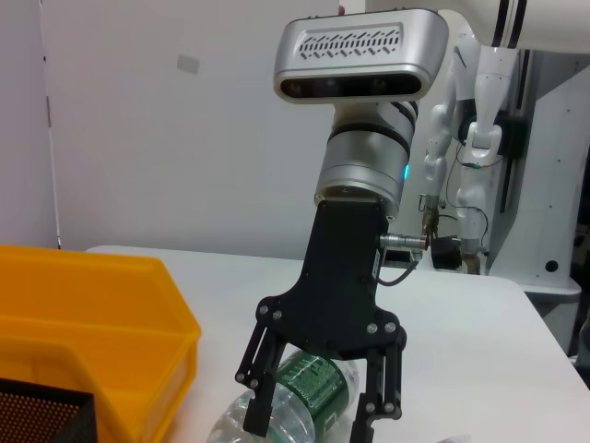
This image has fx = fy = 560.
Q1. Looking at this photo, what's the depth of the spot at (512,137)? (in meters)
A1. Roughly 1.840m

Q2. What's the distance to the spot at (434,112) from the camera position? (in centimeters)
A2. Roughly 217.5cm

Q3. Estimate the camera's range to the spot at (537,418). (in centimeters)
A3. Roughly 46.7cm

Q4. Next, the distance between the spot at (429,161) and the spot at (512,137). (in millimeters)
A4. Roughly 446mm

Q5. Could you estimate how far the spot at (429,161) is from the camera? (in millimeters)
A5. Roughly 2253mm

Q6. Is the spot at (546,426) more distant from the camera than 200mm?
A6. Yes

